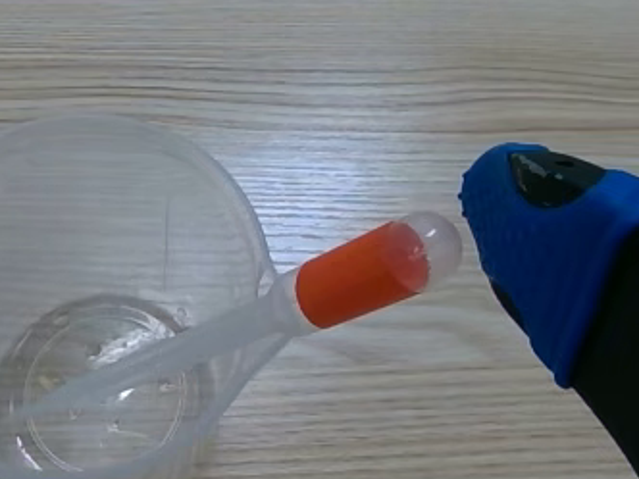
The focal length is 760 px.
[request] Quick check: how far is the surface at (x=472, y=112) from the surface at (x=162, y=72)?
[reply] Around 0.121 m, point to point.
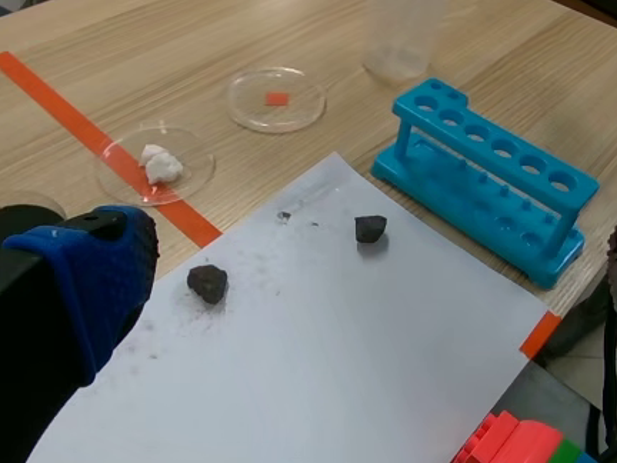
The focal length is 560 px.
[request] Quick check: how far is the surface at (x=102, y=176) from the surface at (x=160, y=387)?
[reply] Around 0.189 m, point to point.
